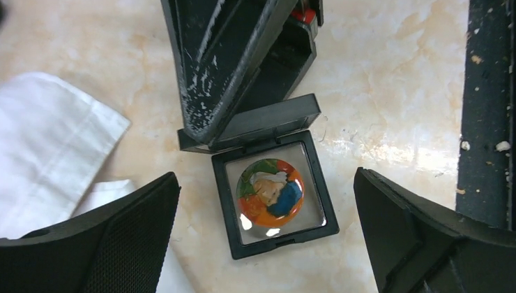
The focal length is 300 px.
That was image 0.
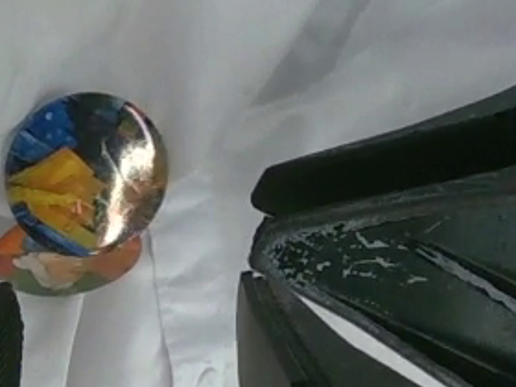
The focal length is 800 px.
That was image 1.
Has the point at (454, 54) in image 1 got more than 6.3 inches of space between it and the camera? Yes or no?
yes

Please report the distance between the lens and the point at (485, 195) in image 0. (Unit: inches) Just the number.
8.0

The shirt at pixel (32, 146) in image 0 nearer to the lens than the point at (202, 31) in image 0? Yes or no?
no

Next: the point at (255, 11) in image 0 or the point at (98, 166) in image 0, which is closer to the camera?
point at (255, 11) in image 0

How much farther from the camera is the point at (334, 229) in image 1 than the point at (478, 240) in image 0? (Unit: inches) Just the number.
4.6

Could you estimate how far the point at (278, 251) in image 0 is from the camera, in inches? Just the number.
8.0

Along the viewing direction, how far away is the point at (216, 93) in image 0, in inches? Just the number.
5.2

